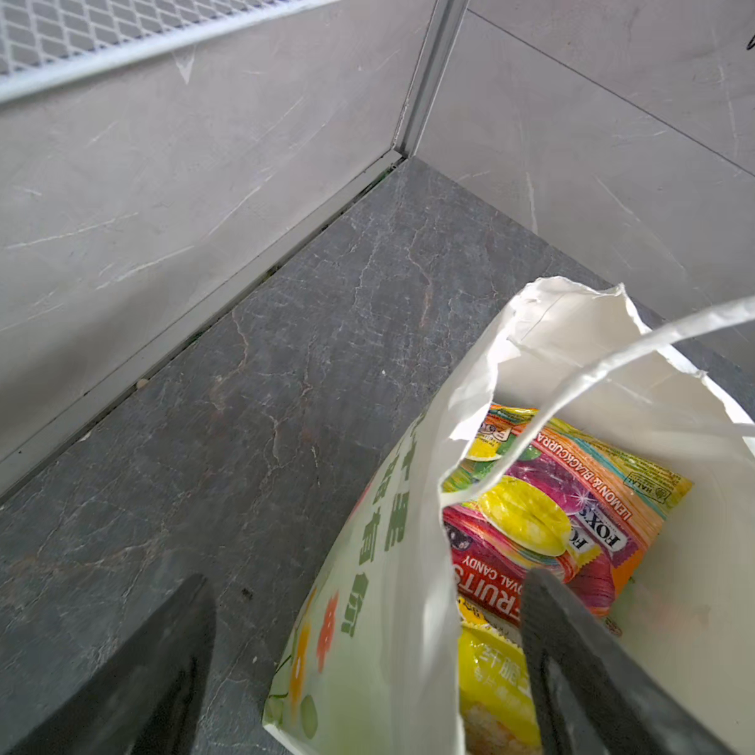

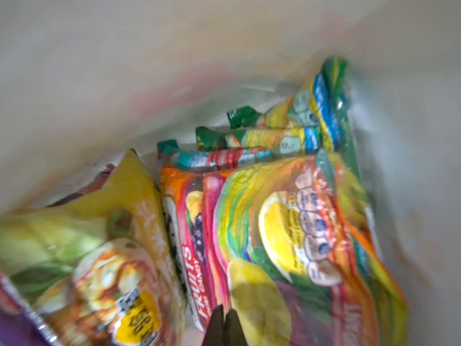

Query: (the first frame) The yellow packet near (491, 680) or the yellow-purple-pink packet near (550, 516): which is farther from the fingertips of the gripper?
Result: the yellow-purple-pink packet
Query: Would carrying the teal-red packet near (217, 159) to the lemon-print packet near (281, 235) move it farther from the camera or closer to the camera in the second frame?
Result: closer
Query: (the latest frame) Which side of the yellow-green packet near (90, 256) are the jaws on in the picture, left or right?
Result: right
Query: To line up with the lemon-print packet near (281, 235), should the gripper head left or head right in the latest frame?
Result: right
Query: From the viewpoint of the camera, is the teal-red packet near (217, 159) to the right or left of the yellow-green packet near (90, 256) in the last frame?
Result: right
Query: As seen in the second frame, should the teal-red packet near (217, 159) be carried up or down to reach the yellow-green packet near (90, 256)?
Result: down
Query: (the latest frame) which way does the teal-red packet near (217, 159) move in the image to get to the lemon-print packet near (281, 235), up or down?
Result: down
